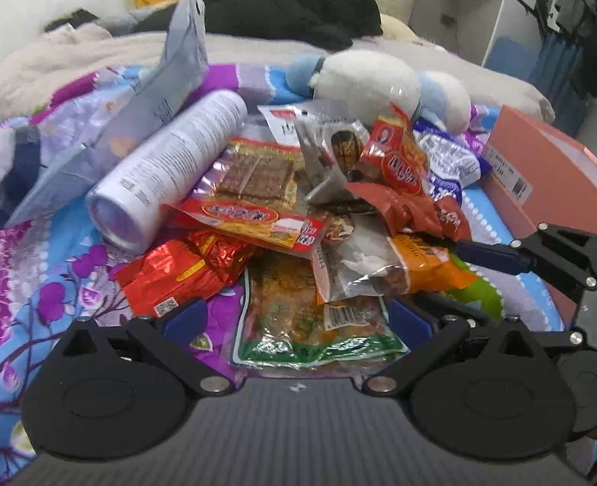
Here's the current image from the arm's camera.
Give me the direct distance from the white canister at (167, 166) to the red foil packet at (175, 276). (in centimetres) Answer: about 8.0 centimeters
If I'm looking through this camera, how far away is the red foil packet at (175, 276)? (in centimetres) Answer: about 16.6 centimeters
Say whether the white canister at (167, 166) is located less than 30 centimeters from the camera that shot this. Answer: yes
